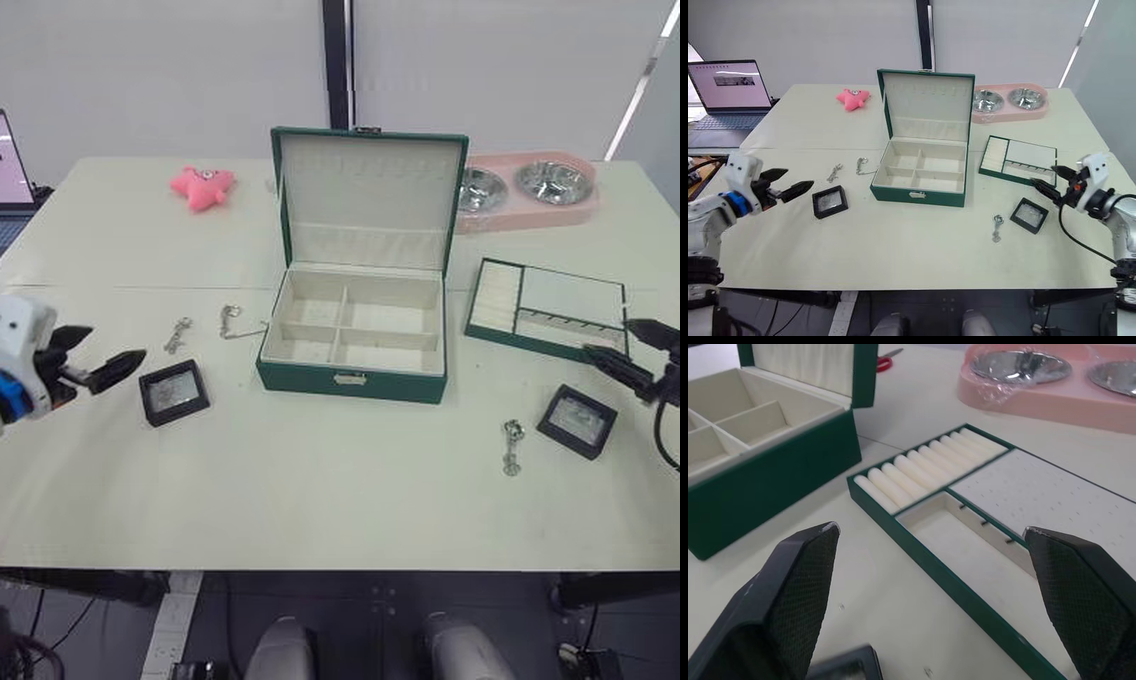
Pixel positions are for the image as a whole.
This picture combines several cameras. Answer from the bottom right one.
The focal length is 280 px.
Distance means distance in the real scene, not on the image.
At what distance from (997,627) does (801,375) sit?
31.8 cm

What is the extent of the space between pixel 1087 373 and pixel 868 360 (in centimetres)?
32.7

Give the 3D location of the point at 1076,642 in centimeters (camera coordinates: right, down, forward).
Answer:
(4.4, 3.5, 7.2)

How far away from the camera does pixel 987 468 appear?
0.241 meters

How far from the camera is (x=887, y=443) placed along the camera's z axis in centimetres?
31.8

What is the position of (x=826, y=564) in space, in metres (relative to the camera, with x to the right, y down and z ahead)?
(-0.027, 0.017, 0.088)

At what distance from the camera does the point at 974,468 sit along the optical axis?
0.796ft

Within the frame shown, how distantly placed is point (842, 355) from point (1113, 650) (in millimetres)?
295

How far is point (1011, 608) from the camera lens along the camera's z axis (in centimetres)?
16.9

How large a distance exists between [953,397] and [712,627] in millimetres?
417

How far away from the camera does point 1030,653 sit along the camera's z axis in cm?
13.3

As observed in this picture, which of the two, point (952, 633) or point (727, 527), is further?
point (727, 527)

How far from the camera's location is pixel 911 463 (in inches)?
9.92

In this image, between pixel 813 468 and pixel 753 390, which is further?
pixel 753 390

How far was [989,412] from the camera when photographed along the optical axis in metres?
0.370

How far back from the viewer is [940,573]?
17.4 centimetres

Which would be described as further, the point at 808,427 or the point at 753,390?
the point at 753,390
